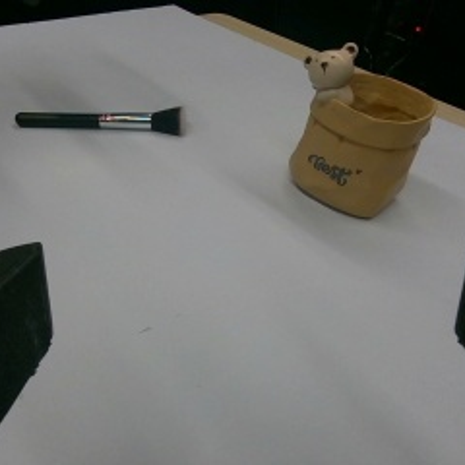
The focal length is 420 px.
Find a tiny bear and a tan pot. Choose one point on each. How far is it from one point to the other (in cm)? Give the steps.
Tiny bear: at (330, 64), depth ≈ 25.6 cm
Tan pot: at (349, 165), depth ≈ 27.6 cm
Difference across the image ≈ 6.1 cm
Depth difference = 27.6 - 25.6 = 2.0 cm
Total distance = √(difference across the image² + depth difference²) = √(6.1² + 2.0²) = 6.4 cm
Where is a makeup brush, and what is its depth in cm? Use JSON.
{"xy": [161, 121], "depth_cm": 36.9}
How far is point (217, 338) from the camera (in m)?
0.220
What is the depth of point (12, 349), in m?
0.075
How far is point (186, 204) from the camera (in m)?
0.302
